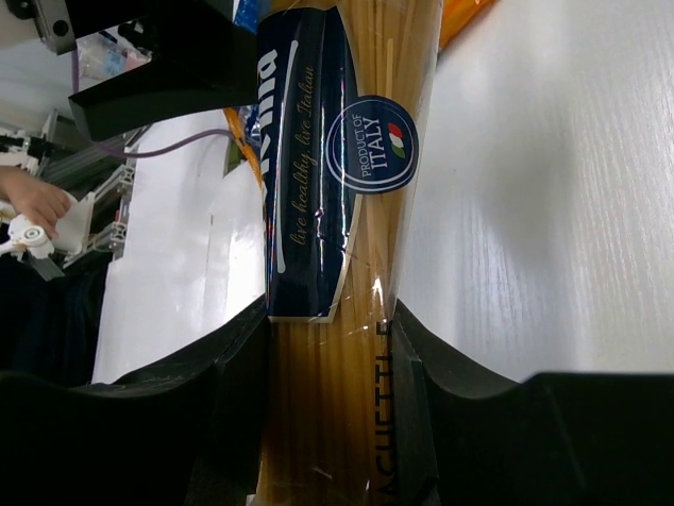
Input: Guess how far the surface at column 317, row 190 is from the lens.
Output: 4.7 inches.
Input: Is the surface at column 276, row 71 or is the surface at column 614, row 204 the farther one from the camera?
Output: The surface at column 614, row 204.
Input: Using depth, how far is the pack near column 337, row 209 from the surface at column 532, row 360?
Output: 6.7 inches.
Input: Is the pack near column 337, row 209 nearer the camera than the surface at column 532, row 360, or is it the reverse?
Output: The pack near column 337, row 209.
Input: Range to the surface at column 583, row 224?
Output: 8.7 inches.
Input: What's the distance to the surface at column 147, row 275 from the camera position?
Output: 27.0 inches.
